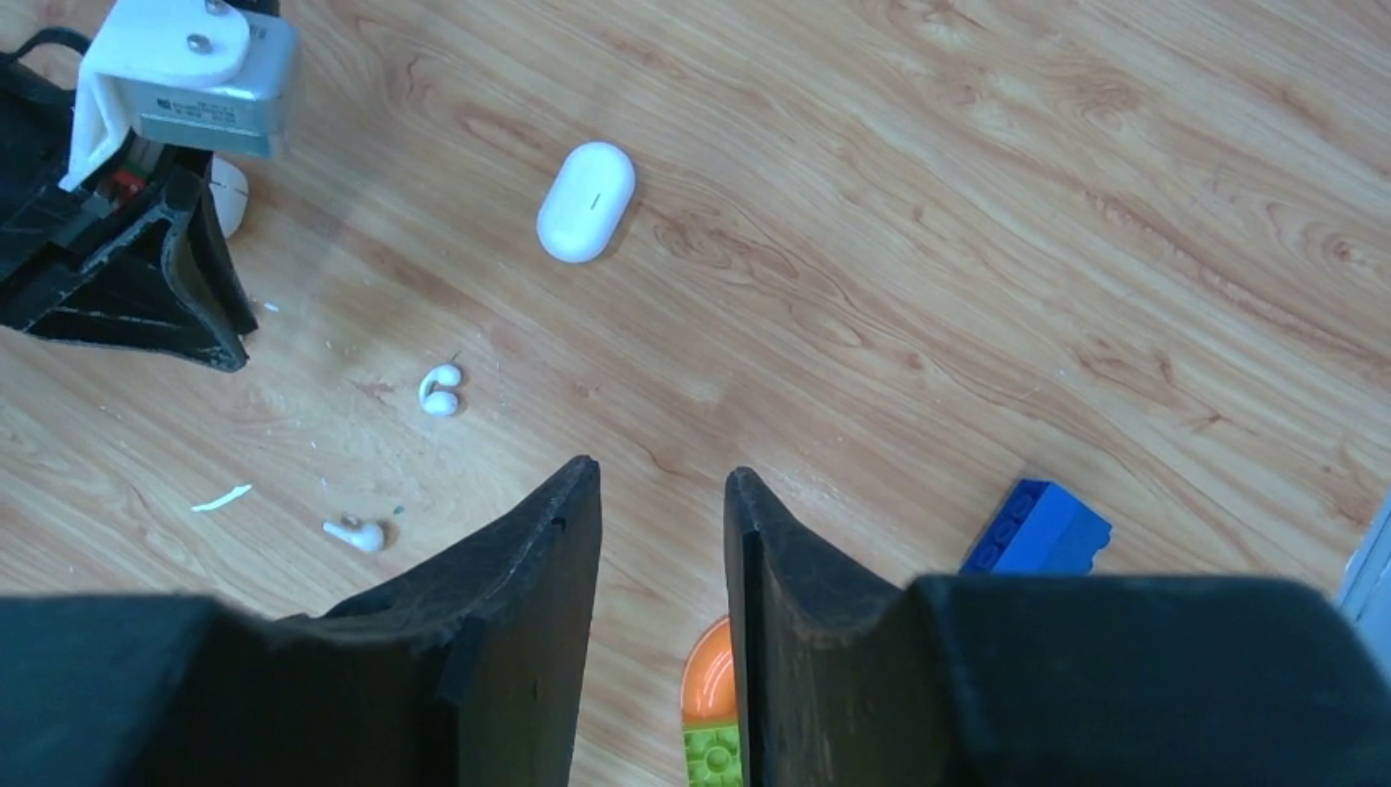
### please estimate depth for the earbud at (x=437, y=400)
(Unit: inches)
14.6in or so.

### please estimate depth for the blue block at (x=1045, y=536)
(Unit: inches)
13.7in or so.

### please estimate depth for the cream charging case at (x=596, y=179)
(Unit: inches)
14.5in or so.

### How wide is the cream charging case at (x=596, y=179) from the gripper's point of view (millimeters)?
Something like 40mm.

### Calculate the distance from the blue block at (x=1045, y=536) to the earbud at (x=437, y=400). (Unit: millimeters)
I get 319mm.

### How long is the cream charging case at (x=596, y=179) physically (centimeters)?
around 6.7cm

